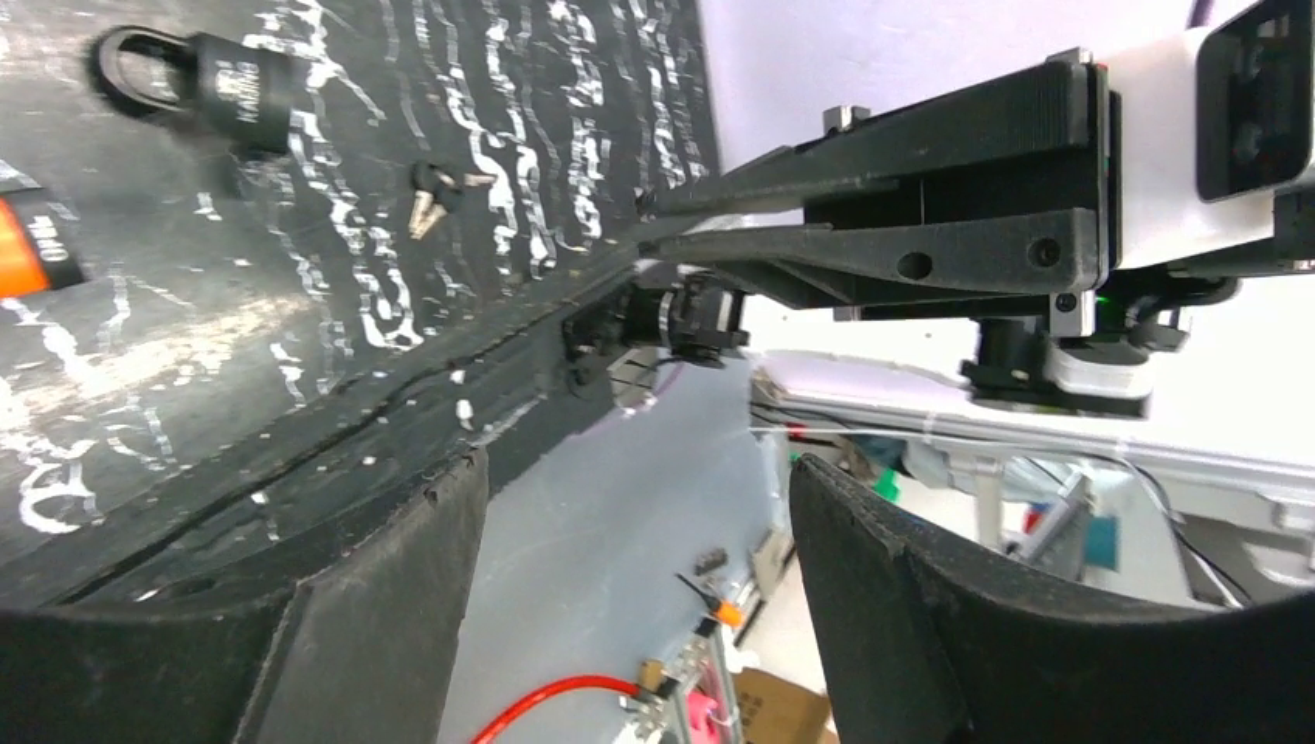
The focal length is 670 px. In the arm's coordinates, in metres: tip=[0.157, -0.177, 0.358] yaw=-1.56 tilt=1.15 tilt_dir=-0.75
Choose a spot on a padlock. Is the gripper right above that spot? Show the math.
Padlock: at (234, 78)
Where the gripper would land: (65, 353)
Error right in the picture ~ 0.079 m
Error up in the picture ~ 0.145 m
Picture right, in the arm's axes = (cos(yaw), sin(yaw)) = (cos(-1.56), sin(-1.56)) = (0.011, -1.000)
Picture up, in the arm's axes = (-sin(yaw), cos(yaw)) = (1.000, 0.011)
Move = error right * picture right + error up * picture up = 0.079 * (0.011, -1.000) + 0.145 * (1.000, 0.011) = (0.146, -0.077) m
Goal = tip + move = (0.157, -0.177) + (0.146, -0.077) = (0.303, -0.254) m
Distance to move = sqrt(0.146**2 + (-0.077)**2) = 0.165 m
Lined up (within 0.02 m)? 0.165 >= 0.02, so no
